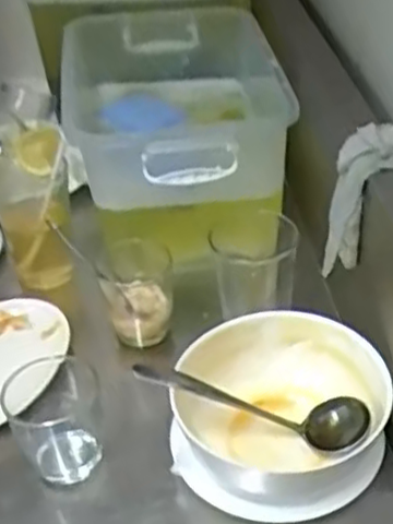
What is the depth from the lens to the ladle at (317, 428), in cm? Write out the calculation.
Opposite edges: (138, 378), (370, 414)
Physical size across the line of sight ≈ 21.2 cm
Apparent size = √((370 − 138)² + (414 − 378)²) = 235 px
Focal length ≈ 760 px
Distance = focal length × physical size / apparent size = 760 × 21.2 / 235 = 68.6 cm
